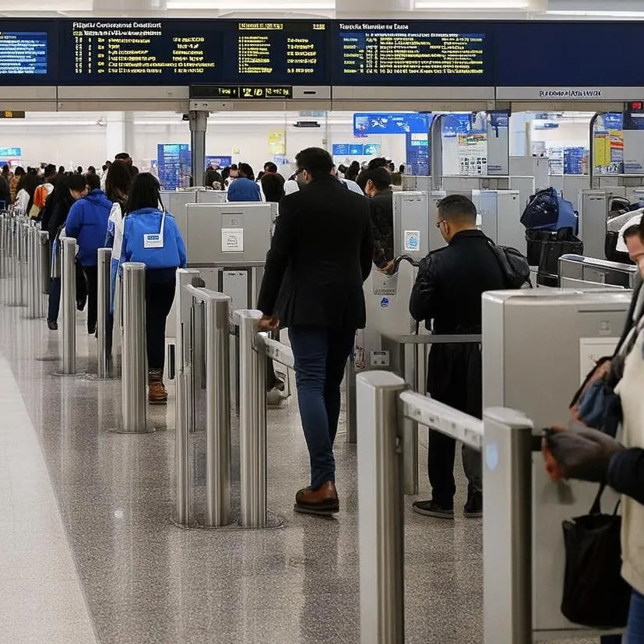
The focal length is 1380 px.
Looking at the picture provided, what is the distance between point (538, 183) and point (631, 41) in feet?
14.4

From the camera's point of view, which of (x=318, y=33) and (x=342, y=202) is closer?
(x=342, y=202)

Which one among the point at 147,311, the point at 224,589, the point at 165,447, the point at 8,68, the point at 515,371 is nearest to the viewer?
the point at 515,371

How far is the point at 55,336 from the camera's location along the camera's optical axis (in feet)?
41.8

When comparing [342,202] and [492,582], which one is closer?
[492,582]

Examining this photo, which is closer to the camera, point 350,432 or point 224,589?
point 224,589

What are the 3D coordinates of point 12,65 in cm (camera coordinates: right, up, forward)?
(-320, 265, 1432)

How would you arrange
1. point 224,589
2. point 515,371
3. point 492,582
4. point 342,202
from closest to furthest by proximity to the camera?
point 492,582 → point 515,371 → point 224,589 → point 342,202

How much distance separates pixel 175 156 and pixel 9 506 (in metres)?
34.6

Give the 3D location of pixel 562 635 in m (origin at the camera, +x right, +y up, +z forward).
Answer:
(0.52, -0.68, 3.01)

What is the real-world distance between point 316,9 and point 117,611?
26.4 m

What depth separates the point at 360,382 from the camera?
3.45m

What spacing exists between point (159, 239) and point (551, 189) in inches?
186

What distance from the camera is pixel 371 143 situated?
42019 mm

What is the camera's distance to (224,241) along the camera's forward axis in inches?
391

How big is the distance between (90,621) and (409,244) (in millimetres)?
6563

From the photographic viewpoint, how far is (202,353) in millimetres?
9149

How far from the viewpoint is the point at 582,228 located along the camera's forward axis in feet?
45.8

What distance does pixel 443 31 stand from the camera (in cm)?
1475

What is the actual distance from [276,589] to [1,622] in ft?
3.21

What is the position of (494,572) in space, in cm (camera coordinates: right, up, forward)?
(35, -50, 277)

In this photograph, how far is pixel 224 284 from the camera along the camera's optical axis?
397 inches

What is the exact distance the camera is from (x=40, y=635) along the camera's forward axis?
14.7 ft
